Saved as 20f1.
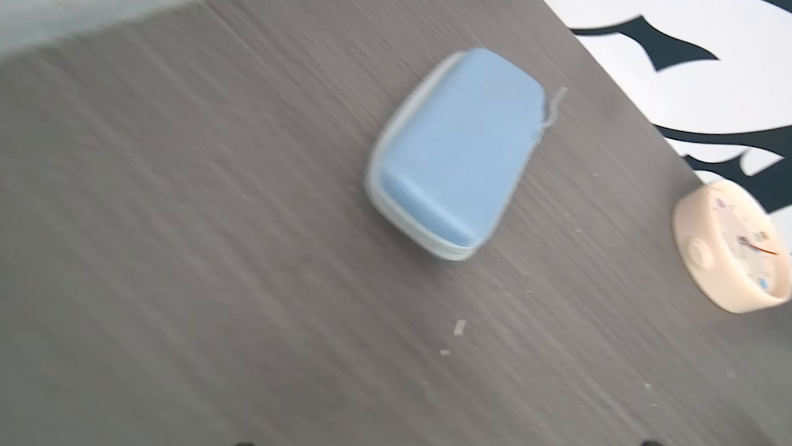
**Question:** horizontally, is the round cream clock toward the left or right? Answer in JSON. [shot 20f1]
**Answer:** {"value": "right"}

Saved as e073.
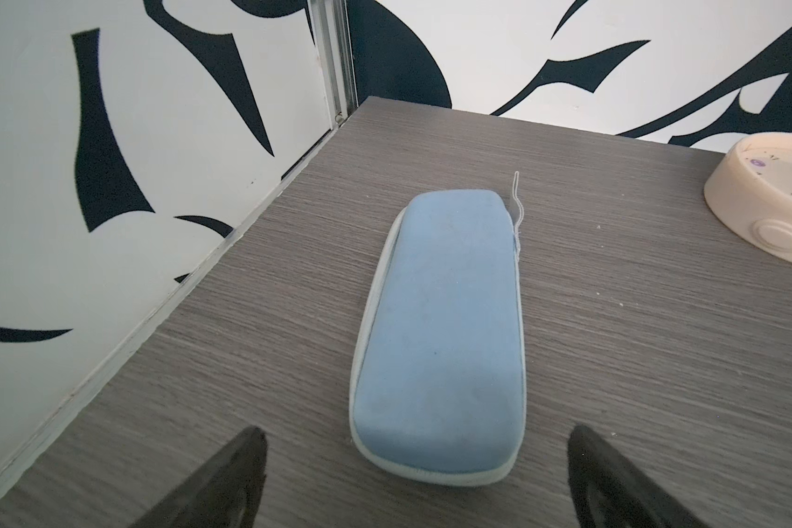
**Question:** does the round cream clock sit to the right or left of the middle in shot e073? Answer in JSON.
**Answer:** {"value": "right"}

